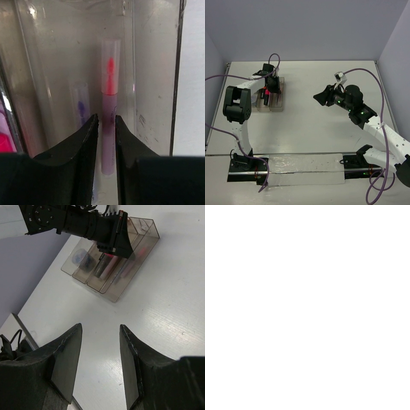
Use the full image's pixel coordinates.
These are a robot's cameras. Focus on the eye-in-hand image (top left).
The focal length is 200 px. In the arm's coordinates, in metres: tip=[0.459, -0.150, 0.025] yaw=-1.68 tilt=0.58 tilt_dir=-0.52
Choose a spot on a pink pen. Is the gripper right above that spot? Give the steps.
Pink pen: pixel (109, 72)
Going straight down, the gripper lands at: (105, 115)
Offset right in the picture: about 0.003 m
Offset up in the picture: about 0.035 m
Picture right, in the arm's axes = (cos(yaw), sin(yaw)) = (cos(-1.68), sin(-1.68)) = (-0.109, -0.994)
Picture up, in the arm's axes = (-sin(yaw), cos(yaw)) = (0.994, -0.109)
Move = offset right * picture right + offset up * picture up = 0.003 * (-0.109, -0.994) + 0.035 * (0.994, -0.109) = (0.034, -0.007) m
New position = tip + move = (0.459, -0.150) + (0.034, -0.007) = (0.493, -0.157) m
Distance to move = sqrt(0.034^2 + (-0.007)^2) = 0.035 m
Lined up (within 0.02 m)? 0.035 >= 0.02, so no
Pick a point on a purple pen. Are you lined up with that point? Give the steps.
Purple pen: pixel (79, 105)
Going straight down, the gripper lands at: (105, 115)
Offset right in the picture: about -0.018 m
Offset up in the picture: about 0.007 m
Picture right, in the arm's axes = (cos(yaw), sin(yaw)) = (cos(-1.68), sin(-1.68)) = (-0.109, -0.994)
Picture up, in the arm's axes = (-sin(yaw), cos(yaw)) = (0.994, -0.109)
Move = offset right * picture right + offset up * picture up = -0.018 * (-0.109, -0.994) + 0.007 * (0.994, -0.109) = (0.009, 0.017) m
New position = tip + move = (0.459, -0.150) + (0.009, 0.017) = (0.468, -0.133) m
Distance to move = sqrt(0.009^2 + 0.017^2) = 0.019 m
Lined up (within 0.02 m)? 0.019 < 0.02, so yes
